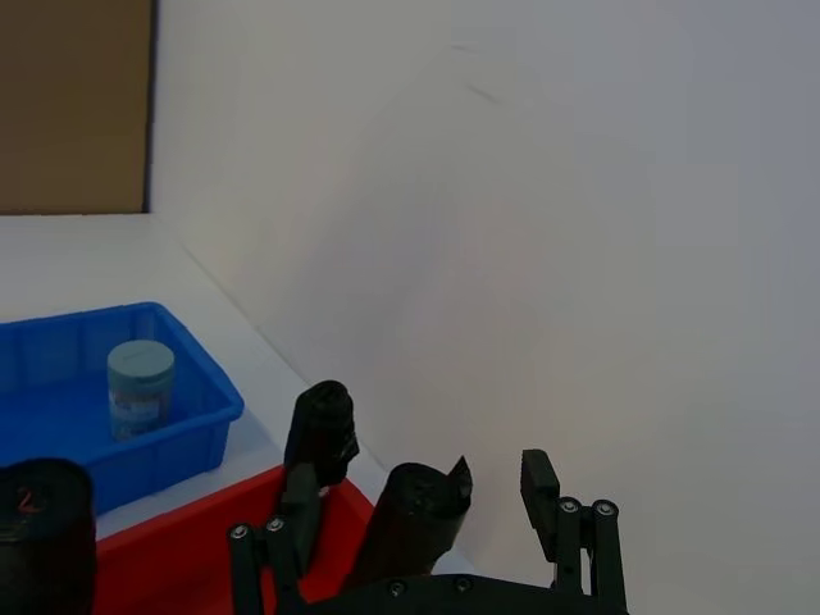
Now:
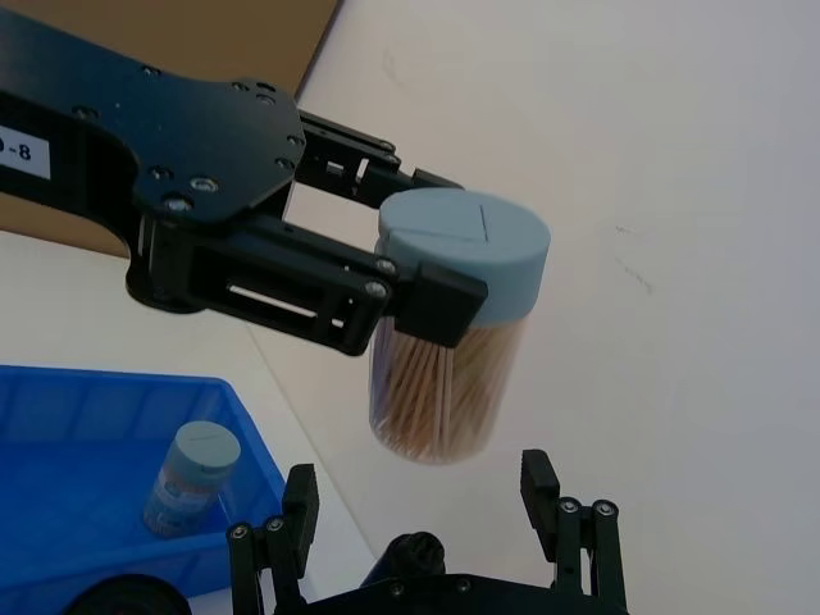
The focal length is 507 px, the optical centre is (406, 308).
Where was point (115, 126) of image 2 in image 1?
moved
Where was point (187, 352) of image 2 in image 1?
[129, 288]
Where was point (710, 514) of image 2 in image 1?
[577, 305]
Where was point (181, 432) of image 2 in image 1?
[111, 355]
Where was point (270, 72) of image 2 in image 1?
out of view
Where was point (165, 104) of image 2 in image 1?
moved
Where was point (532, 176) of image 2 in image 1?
[382, 20]
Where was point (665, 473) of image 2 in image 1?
[539, 280]
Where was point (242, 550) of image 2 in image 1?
on the gripper
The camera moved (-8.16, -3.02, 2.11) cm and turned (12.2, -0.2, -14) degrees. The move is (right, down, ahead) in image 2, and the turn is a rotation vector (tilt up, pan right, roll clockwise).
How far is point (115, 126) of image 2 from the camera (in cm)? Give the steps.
In image 1: it moved, so can't triangulate
Estimated depth ~ 12.6 cm
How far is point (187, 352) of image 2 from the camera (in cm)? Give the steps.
In image 1: (129, 288)
Lens distortion: small
Without the rotation = (129, 288) rotated by (-12.2, 0.2, 14) degrees = (131, 329)
Disparity in x = 131 - 187 = -56 px
Pixels from centre = 131 - 406 = -275 px
Depth = (focal length * move right - pixels from centre * move ahead) / disparity = (507 * (-8.16) - (-275) * 2.11) / (-56) = (-4137.12 - (-580.25)) / (-56) = -3556.87 / (-56) = 63.5 cm
